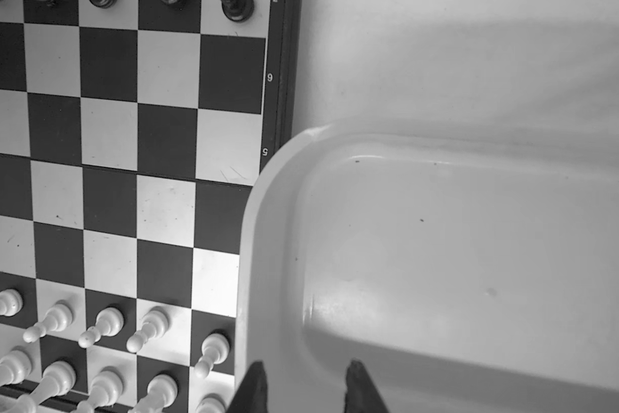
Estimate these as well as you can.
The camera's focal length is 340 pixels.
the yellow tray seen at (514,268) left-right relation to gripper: Right.
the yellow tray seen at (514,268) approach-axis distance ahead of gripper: 8.1cm.
